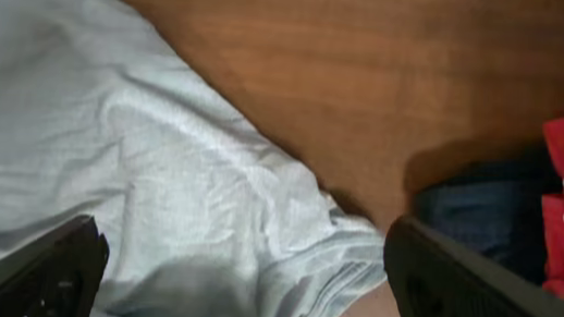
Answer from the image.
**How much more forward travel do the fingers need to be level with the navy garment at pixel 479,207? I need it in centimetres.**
13.4 cm

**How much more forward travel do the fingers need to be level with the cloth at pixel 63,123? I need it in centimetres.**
21.6 cm

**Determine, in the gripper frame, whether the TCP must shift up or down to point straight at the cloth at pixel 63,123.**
down

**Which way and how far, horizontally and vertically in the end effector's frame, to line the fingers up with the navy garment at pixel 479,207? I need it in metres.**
0.165 m right, 0.071 m down

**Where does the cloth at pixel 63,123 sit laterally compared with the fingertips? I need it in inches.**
6.3 in left

